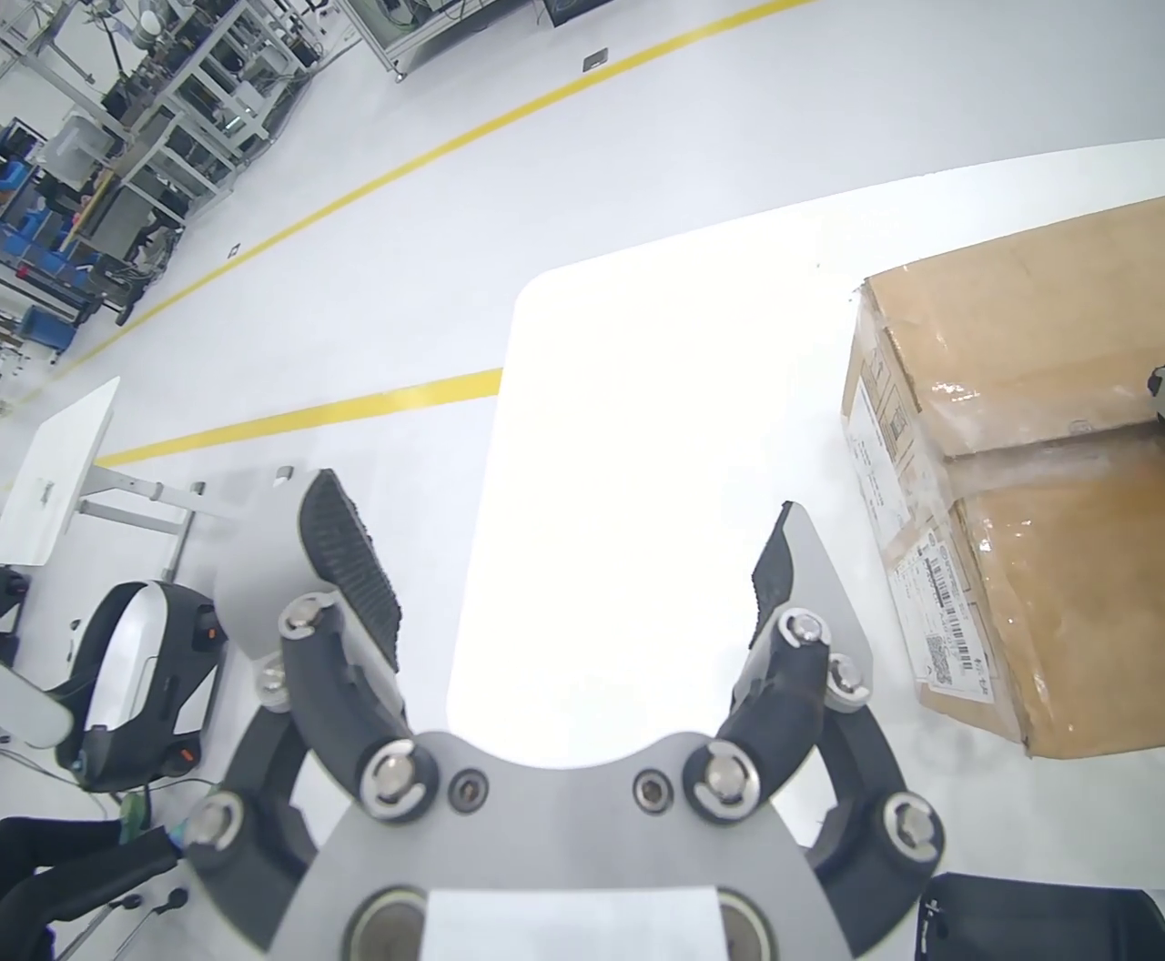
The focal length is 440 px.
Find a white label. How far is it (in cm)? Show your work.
Location: (944, 645)
Edge pixels: (912, 549), (961, 697)
Size in the image = √((961 - 912)² + (697 - 549)²) = 156 px
Real size ≈ 8.1 cm
Distance = focal length · real size / size in the image = 440 · 8.1 / 156 = 22.8 cm
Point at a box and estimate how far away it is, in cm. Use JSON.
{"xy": [1005, 435], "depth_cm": 18.8}
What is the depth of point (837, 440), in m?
0.371
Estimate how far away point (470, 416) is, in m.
1.421
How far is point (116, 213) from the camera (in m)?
3.546
